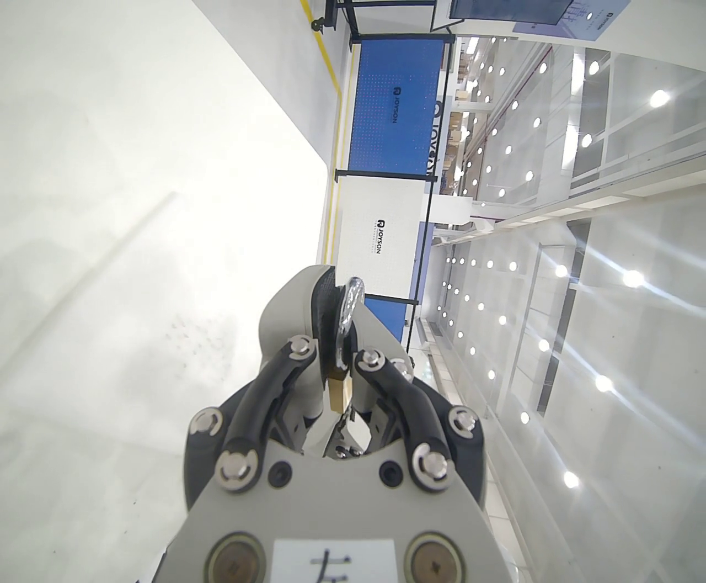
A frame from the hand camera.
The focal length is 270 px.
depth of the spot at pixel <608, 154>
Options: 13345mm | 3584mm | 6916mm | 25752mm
3584mm
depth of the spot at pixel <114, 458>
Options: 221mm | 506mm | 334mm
221mm
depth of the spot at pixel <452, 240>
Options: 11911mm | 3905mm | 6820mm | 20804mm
6820mm
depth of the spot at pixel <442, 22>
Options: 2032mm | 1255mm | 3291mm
2032mm
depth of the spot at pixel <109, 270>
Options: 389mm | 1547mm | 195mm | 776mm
195mm
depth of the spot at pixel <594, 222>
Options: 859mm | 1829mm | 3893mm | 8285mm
3893mm
